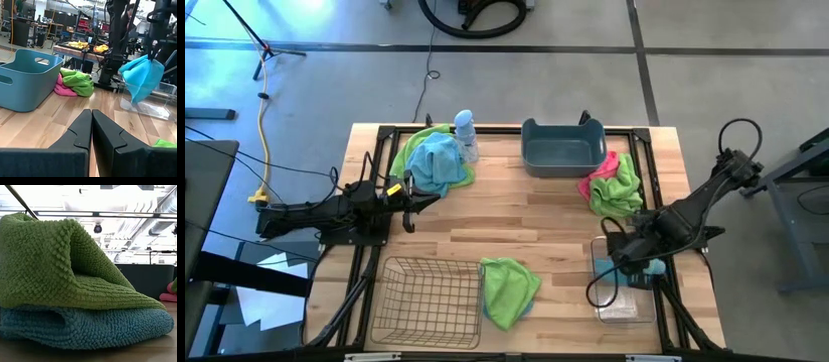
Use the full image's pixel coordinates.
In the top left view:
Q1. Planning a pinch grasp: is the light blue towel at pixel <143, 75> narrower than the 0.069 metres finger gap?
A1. No

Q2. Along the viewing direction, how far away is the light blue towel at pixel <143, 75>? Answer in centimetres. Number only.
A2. 52.7

